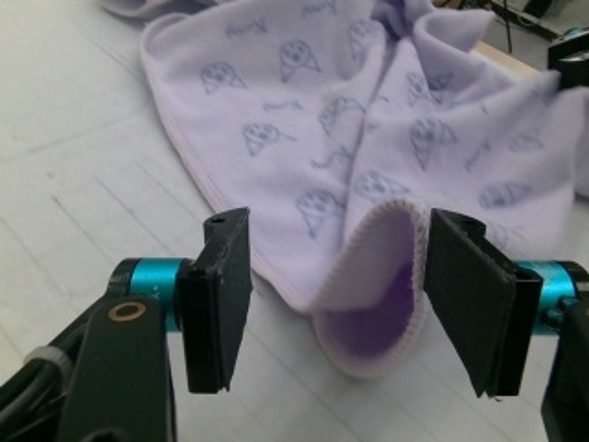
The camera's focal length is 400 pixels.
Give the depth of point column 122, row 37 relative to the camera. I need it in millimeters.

264 millimeters

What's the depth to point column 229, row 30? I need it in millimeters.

247 millimeters

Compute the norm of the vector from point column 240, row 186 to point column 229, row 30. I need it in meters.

0.116 meters

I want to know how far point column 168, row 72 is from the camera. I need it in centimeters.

23.6 centimeters

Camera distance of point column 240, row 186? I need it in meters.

0.192 meters

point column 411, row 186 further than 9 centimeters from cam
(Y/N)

Y

